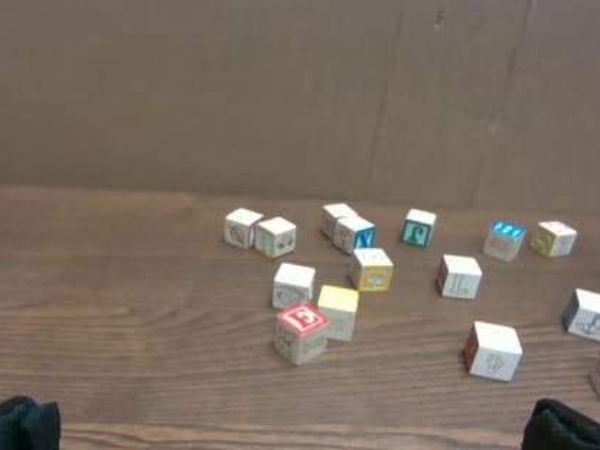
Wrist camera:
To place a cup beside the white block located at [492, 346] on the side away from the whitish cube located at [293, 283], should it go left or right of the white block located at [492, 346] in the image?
right
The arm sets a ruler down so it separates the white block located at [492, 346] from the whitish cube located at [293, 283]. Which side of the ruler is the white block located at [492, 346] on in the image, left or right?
right
